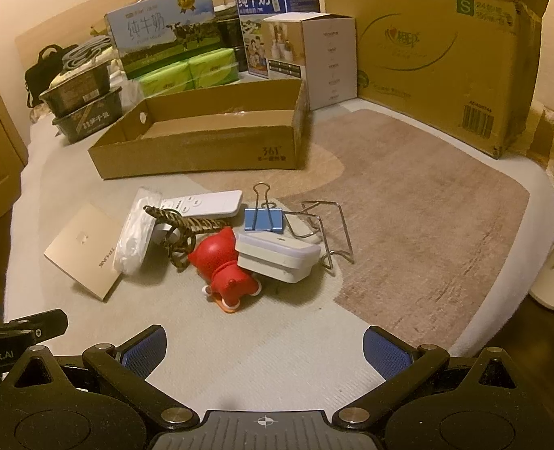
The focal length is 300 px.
I need to know which of the surface at (115, 340) and the surface at (108, 64) is farther from the camera.
Options: the surface at (115, 340) | the surface at (108, 64)
Answer: the surface at (108, 64)
Compute the depth of the surface at (262, 308) in camera coordinates.
Options: 34 mm | 67 mm | 260 mm | 132 mm
Answer: 260 mm
what depth is the surface at (209, 243) at
Options: 143 mm | 76 mm | 271 mm
Answer: 271 mm
The surface at (498, 165) is how far from the camera?
Options: 387 mm | 561 mm
Answer: 387 mm
what is distance of the surface at (93, 78) to the camera
Options: 596 mm | 292 mm
Answer: 596 mm
Range to the surface at (50, 51)?
Options: 1112 mm | 611 mm
Answer: 1112 mm
